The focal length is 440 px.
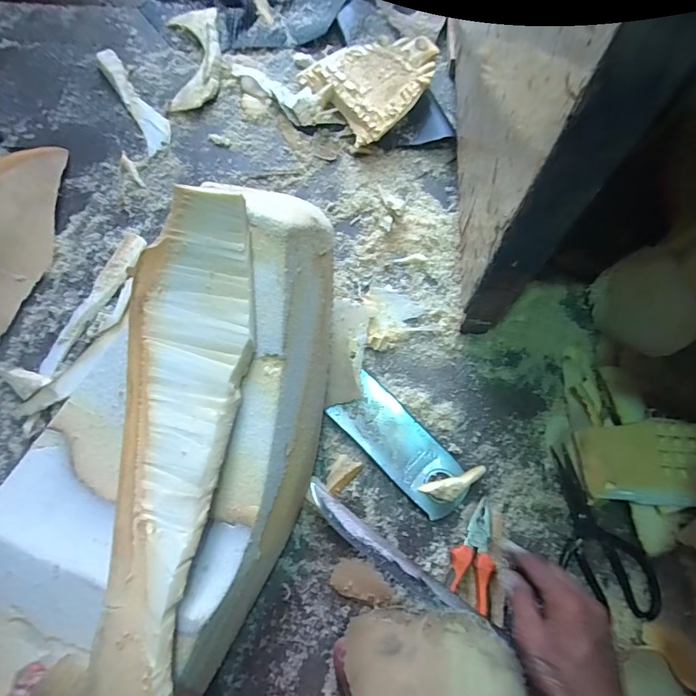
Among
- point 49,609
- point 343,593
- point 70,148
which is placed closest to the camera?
point 49,609

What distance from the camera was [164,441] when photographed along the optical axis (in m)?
0.39

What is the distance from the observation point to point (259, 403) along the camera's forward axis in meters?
0.42

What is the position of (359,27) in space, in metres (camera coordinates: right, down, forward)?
(0.019, -0.532, 0.724)

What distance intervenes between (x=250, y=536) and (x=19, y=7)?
0.95m

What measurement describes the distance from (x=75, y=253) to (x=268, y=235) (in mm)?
358

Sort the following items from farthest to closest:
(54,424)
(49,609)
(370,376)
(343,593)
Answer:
(370,376), (343,593), (54,424), (49,609)

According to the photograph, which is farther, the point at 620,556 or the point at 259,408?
the point at 620,556

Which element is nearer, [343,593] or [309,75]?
[343,593]

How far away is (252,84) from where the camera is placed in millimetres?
700

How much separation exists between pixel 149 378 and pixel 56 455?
120mm

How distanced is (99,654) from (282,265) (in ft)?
1.14

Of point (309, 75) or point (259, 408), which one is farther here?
point (309, 75)

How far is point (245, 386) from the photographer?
416 millimetres

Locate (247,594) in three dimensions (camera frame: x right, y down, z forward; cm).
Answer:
(-9.5, 23.4, 41.4)

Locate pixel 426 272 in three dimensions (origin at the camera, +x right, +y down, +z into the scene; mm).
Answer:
(111, -107, 618)

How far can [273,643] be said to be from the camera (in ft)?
1.55

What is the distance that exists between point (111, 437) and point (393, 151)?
553 millimetres

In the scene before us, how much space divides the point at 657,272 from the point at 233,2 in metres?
0.79

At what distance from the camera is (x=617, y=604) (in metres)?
0.49

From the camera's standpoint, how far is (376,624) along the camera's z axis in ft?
1.49

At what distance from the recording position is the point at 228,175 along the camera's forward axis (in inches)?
26.02

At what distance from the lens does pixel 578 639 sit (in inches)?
13.76
